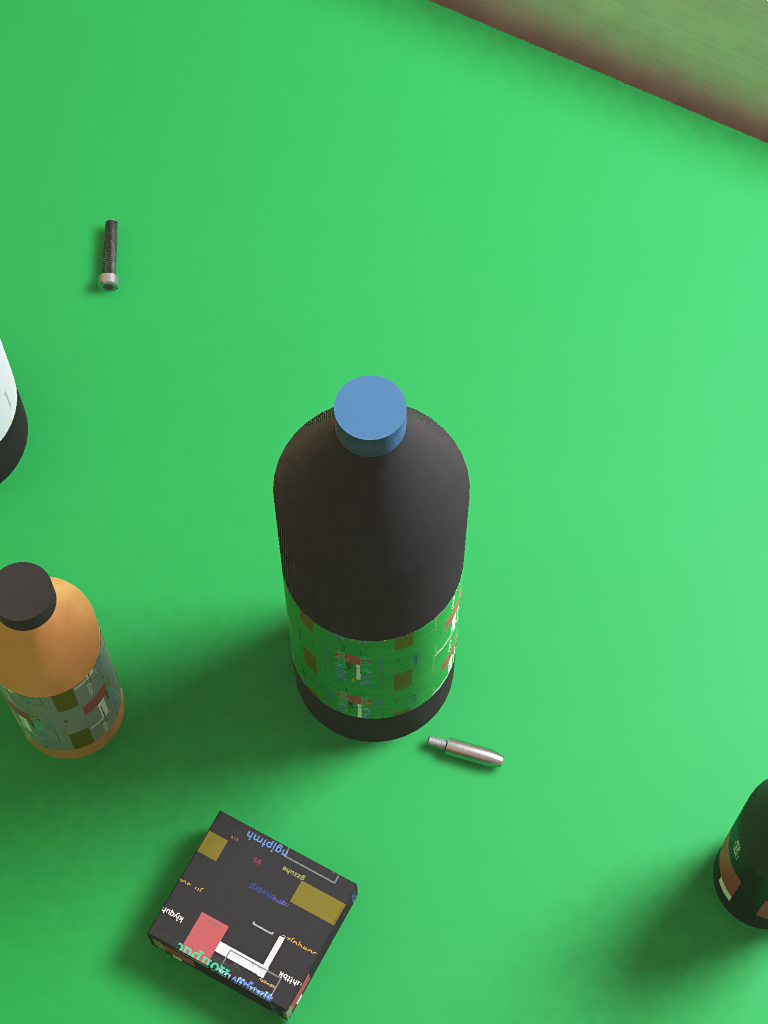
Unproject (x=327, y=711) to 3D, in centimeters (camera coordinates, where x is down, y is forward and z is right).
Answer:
(10.6, 108.5, -3.0)

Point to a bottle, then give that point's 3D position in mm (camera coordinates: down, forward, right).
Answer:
[55,664], at (74, 992, -159)

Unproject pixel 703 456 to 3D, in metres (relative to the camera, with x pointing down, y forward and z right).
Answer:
(-0.032, 1.179, 0.184)

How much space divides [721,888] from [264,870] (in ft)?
0.776

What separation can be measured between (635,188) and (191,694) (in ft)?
1.367

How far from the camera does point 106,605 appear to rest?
3.745 feet

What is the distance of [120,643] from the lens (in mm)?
1132

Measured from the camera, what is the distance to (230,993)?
105.4 cm

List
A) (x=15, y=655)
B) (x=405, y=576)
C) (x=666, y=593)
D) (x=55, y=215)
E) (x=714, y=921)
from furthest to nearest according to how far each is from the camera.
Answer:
(x=55, y=215) > (x=666, y=593) > (x=714, y=921) > (x=15, y=655) > (x=405, y=576)

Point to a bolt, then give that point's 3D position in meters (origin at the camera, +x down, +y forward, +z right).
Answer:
(109, 258), at (-0.151, 1.222, -0.164)

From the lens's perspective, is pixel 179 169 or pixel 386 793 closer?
pixel 386 793

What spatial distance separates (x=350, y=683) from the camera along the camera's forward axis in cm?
102.7

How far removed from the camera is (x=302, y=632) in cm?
100.4

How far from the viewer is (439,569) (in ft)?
3.016

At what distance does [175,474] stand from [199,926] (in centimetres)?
26.9

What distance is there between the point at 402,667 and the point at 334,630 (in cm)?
5.7

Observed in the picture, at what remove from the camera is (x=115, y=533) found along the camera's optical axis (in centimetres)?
116.0

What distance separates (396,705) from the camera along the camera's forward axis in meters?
1.058
